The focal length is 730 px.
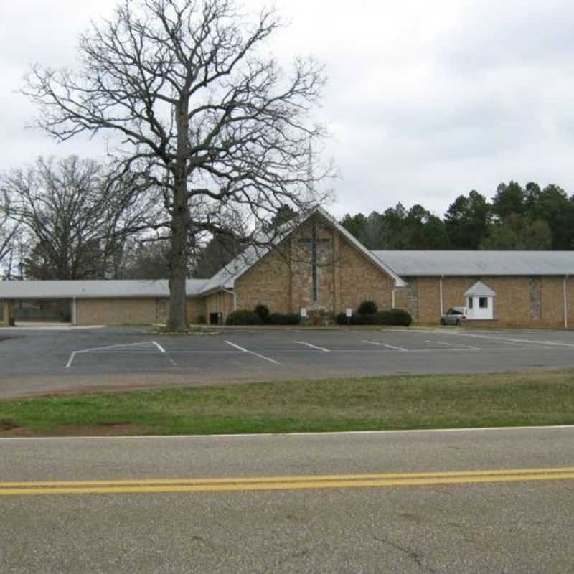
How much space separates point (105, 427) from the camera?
1034cm

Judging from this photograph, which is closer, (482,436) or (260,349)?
(482,436)

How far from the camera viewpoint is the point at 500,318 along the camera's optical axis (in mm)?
52531

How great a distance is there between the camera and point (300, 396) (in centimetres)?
1347

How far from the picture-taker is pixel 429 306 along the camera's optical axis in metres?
51.8

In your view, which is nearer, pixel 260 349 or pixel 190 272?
pixel 260 349

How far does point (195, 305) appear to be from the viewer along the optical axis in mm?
61031

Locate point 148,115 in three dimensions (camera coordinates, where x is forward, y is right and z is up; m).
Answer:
(37.34, -7.10, 8.78)

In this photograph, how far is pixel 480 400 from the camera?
42.3 ft

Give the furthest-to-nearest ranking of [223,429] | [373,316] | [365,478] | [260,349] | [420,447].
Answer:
[373,316]
[260,349]
[223,429]
[420,447]
[365,478]

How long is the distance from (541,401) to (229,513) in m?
8.63

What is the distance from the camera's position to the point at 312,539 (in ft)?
16.8

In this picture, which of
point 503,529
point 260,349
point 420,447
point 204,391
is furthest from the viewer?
point 260,349

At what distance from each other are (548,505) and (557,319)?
50397mm

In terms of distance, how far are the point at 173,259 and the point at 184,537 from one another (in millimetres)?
32760

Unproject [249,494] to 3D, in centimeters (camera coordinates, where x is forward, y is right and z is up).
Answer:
(630, -32, -179)

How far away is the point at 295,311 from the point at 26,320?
29377 millimetres

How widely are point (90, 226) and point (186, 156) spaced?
25.0m

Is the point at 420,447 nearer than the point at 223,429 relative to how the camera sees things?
Yes

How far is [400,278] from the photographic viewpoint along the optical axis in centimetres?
4856

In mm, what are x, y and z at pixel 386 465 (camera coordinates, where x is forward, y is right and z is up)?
(7496, 1020, -1829)

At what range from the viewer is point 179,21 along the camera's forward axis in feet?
125

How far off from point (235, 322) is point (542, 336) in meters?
18.2
